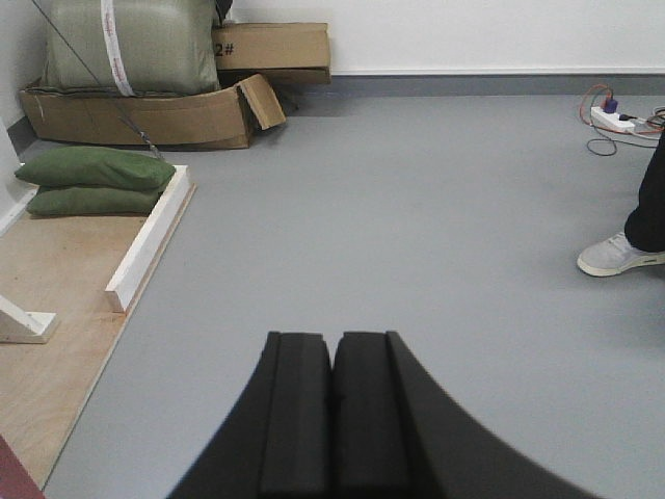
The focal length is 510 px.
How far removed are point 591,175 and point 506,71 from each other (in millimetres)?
782

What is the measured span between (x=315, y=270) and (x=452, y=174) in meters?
0.745

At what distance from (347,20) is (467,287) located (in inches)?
58.57

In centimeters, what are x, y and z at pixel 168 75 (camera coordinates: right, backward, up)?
(-60.6, -192.9, 58.6)

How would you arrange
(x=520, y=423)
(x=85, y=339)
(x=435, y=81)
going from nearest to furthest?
(x=520, y=423)
(x=85, y=339)
(x=435, y=81)

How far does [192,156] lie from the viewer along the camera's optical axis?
212.5 centimetres

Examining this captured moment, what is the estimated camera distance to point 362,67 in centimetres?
250.4

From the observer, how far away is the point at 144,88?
6.455 ft

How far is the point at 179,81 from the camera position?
194.2 cm

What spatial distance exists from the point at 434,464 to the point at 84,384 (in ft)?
4.302

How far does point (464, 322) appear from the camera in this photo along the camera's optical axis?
135.3cm

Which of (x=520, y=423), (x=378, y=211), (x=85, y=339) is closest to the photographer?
(x=520, y=423)

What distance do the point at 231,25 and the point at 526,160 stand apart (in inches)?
54.86

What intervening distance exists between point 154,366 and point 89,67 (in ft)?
4.074

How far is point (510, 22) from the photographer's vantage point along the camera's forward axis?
2.343m

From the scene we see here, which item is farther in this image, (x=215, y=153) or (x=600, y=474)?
(x=215, y=153)

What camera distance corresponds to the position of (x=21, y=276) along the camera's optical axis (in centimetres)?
151.9

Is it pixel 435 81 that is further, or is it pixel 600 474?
pixel 435 81

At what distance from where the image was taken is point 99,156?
66.82 inches

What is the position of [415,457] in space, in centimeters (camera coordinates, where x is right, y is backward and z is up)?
(1.4, -8.8, -3.8)

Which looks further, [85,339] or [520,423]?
[85,339]

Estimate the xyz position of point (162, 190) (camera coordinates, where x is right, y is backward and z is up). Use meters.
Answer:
(-0.566, -1.730, 0.141)

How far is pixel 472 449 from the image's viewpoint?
8.5cm
